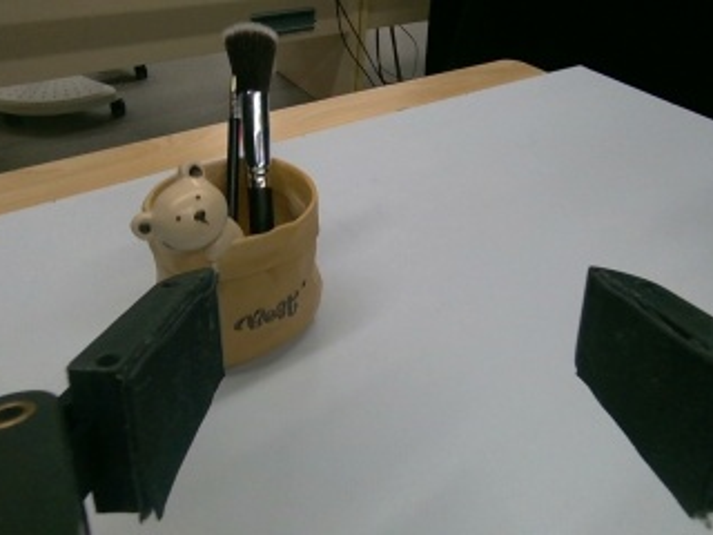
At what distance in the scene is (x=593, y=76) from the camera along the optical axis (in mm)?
576

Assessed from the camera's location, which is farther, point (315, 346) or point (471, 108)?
point (471, 108)

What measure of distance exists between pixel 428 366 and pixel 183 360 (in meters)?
0.19

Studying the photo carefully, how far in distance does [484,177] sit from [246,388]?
25.8 cm

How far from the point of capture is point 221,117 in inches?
69.98

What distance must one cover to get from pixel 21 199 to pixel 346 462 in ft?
1.08

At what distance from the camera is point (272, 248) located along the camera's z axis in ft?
0.68

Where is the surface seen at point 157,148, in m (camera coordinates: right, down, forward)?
(-0.181, -0.108, 0.436)

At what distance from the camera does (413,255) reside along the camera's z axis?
314 millimetres

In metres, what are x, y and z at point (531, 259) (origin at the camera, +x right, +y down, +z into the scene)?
(0.115, -0.005, 0.319)

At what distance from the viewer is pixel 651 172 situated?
41.3cm

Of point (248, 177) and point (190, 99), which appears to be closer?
point (248, 177)

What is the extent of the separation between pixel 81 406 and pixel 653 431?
0.279 ft

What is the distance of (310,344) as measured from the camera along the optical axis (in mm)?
255

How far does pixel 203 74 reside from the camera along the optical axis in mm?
2058

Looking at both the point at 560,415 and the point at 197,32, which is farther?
the point at 197,32

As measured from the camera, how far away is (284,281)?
0.723ft
